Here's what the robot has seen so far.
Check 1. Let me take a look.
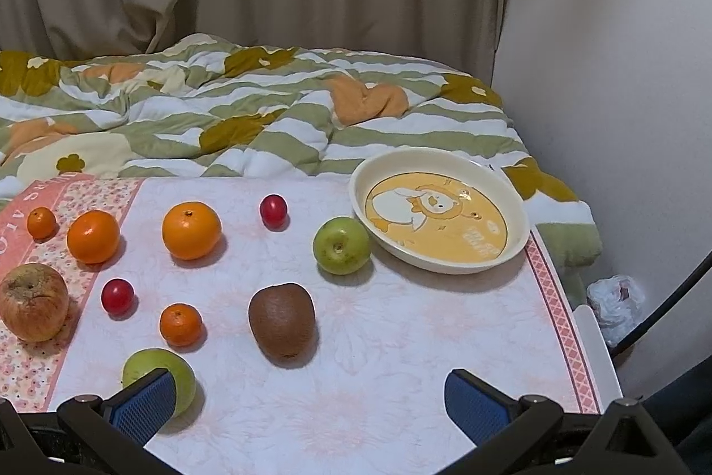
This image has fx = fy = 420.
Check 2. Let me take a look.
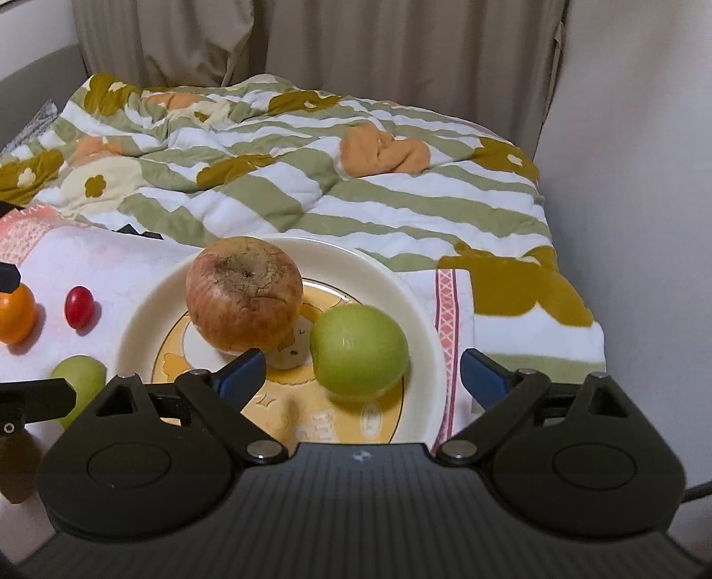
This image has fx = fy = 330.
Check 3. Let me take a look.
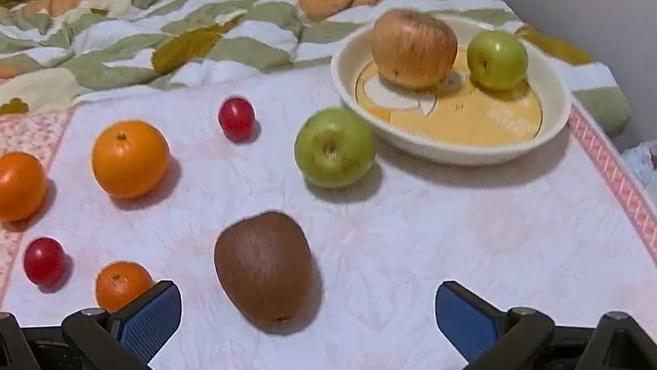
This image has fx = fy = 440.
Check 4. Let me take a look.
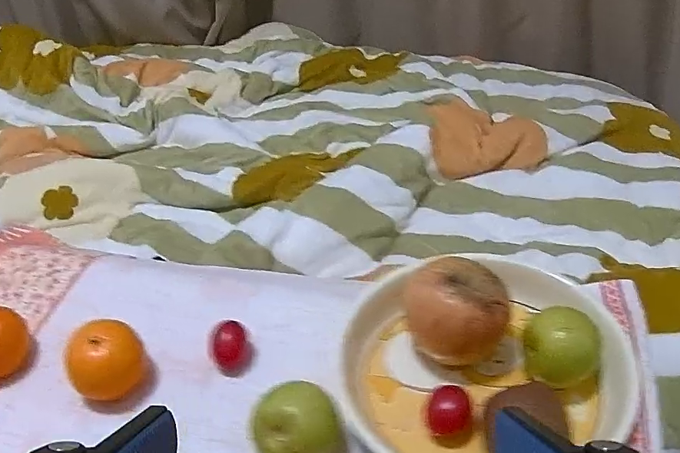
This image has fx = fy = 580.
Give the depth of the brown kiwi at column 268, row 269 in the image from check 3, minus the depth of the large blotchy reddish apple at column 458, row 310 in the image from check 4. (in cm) -12.5 cm
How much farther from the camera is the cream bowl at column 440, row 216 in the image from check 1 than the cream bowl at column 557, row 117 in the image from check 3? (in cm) 16.0 cm
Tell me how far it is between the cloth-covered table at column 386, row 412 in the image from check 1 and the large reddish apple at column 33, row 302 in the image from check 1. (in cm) 30.5 cm
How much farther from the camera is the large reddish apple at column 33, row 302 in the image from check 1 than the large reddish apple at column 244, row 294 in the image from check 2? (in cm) 14.1 cm
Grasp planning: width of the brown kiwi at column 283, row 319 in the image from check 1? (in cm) 5.2 cm
